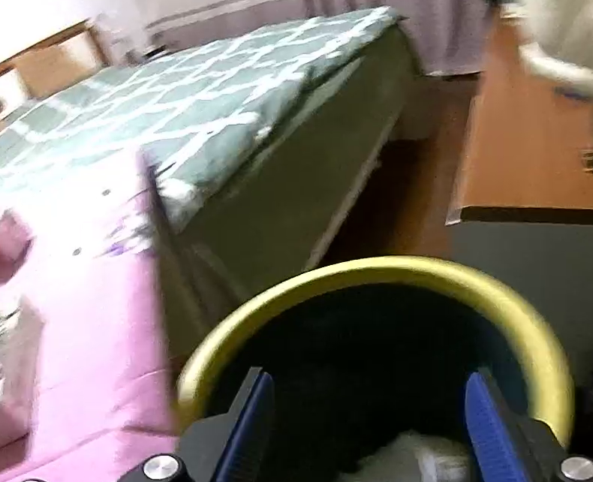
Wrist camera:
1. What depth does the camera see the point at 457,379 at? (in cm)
Roughly 32.2 centimeters.
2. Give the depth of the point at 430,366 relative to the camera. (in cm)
The camera is 33.6 centimeters from the point at 430,366.
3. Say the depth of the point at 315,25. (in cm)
It's 196.4 centimeters away.
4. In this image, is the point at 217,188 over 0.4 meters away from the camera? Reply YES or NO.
YES
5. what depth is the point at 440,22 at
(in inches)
Approximately 97.7 inches.
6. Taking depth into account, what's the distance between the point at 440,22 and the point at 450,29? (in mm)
Best guess: 79 millimeters.
